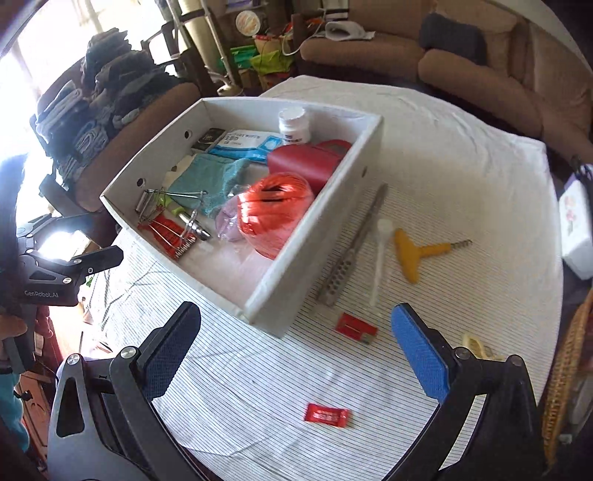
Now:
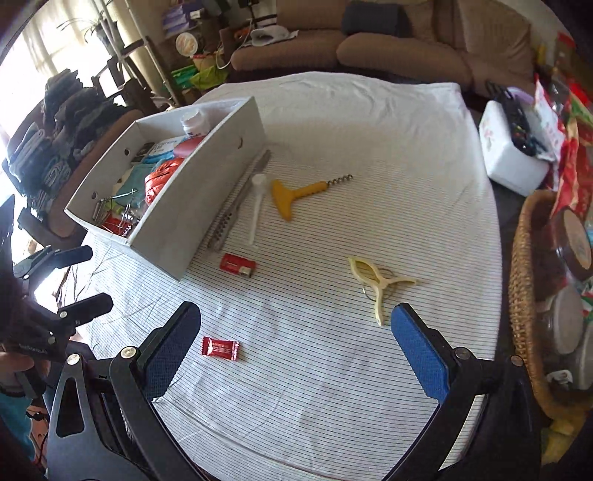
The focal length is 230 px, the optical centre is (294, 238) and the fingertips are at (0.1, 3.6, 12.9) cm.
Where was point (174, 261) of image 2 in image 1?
[284, 321]
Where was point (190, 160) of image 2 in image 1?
[329, 195]
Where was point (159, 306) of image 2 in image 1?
[242, 358]
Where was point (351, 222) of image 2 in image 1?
[468, 295]
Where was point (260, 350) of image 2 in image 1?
[369, 417]
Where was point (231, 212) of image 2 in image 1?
[349, 259]
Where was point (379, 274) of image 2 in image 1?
[483, 351]
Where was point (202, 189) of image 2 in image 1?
[329, 232]
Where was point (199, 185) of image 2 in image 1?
[329, 227]
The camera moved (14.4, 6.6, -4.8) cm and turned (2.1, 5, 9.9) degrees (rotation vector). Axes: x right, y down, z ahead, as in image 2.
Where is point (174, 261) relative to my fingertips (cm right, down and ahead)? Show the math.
Same point in image 1: (284, 321)
Lens distortion: too large to triangulate
Estimated depth ≈ 27.0 cm
Right of the camera ≈ -15.8 cm
Down from the camera ≈ 3.0 cm
From the fingertips = (right, down, depth) - fingertips = (-15.8, 3.0, 27.0) - (0.1, 3.6, 12.9) = (-15.9, -0.6, 14.1) cm
Between the fingers? no
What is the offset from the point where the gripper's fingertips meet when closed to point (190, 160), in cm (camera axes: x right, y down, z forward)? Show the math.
Same point in image 1: (329, 195)
Lens distortion: too large to triangulate
Estimated depth ≈ 26.2 cm
Right of the camera ≈ -13.5 cm
Down from the camera ≈ -10.1 cm
From the fingertips = (right, down, depth) - fingertips = (-13.5, -10.1, 26.2) - (0.1, 3.6, 12.9) = (-13.6, -13.7, 13.3) cm
Between the fingers? no
